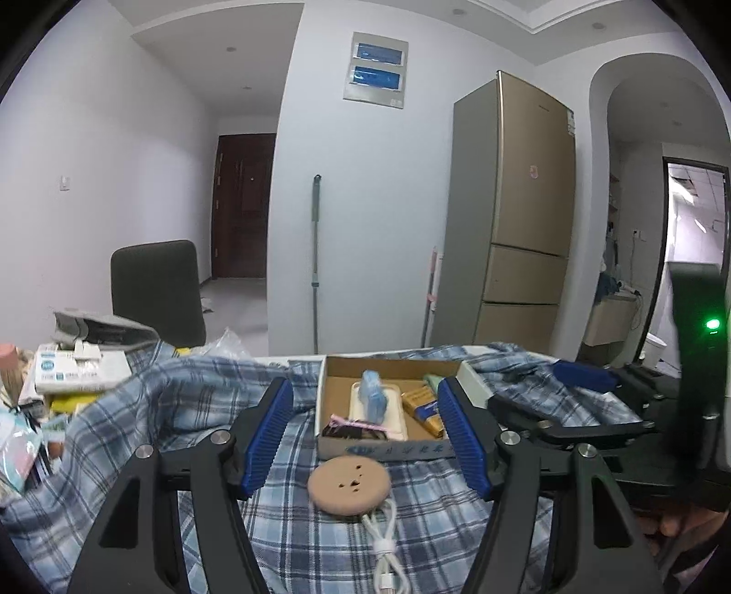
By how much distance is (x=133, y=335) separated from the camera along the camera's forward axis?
0.37m

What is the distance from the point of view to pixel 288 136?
1.17 meters

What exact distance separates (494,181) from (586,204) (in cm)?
77.0

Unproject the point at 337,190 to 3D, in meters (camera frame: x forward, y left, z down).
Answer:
(1.312, 0.137, -0.588)

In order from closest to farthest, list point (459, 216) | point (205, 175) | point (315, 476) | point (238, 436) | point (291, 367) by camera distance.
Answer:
point (238, 436) < point (315, 476) < point (291, 367) < point (459, 216) < point (205, 175)

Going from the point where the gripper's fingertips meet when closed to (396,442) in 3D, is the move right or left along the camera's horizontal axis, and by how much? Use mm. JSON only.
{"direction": "right", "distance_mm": 34}

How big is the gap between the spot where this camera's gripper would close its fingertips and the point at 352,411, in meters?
0.26

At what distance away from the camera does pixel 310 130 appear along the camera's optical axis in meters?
1.19

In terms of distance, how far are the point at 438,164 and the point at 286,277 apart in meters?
1.02

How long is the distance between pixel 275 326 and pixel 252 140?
127.32 inches

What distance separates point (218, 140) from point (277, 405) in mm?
4427

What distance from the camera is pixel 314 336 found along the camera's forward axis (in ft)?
4.92

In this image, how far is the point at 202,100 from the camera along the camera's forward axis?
223.5 centimetres

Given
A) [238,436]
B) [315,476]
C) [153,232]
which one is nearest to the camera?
[238,436]

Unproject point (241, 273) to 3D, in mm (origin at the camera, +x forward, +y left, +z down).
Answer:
(3800, 1799, -505)

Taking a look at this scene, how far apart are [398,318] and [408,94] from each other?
128.1cm

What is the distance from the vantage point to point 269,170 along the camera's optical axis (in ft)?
11.19

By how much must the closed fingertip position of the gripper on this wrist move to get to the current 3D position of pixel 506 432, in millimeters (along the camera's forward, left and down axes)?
(-53, -47, 6)

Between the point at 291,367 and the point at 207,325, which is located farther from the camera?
the point at 207,325

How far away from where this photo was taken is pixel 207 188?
3.14 meters

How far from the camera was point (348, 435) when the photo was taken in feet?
0.98

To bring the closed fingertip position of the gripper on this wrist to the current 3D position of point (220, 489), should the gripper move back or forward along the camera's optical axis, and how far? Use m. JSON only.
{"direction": "back", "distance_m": 0.074}

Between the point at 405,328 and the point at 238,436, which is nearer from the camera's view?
the point at 238,436

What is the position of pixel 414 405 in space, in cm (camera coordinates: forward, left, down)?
(37.0, -6.8, 13.4)

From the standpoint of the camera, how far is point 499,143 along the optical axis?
907 mm

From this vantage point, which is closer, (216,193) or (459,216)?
(459,216)

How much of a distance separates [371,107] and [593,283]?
166.3cm
